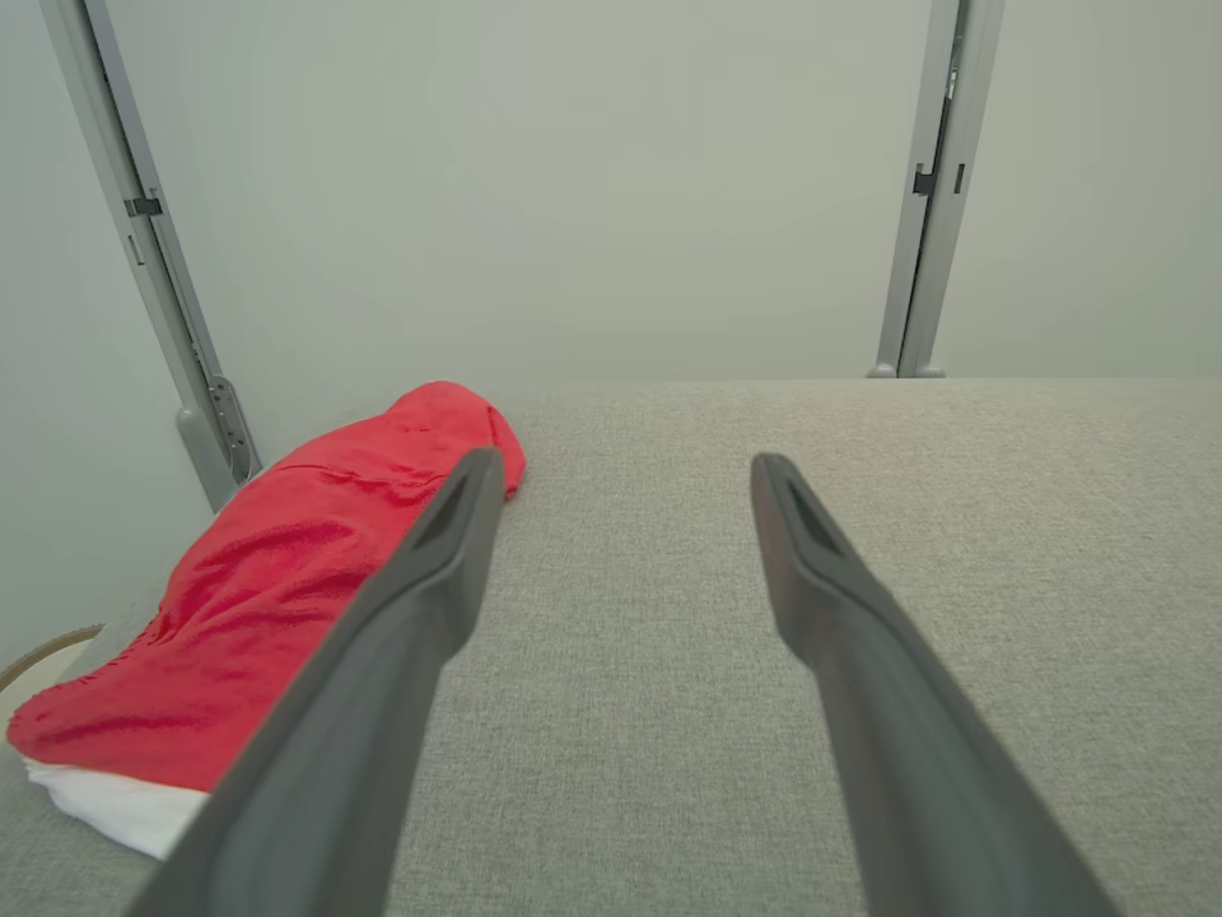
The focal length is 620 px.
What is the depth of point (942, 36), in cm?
69.4
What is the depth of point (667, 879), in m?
0.20
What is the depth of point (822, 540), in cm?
8.6
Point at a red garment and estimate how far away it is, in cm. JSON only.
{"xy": [152, 721], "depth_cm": 22.5}
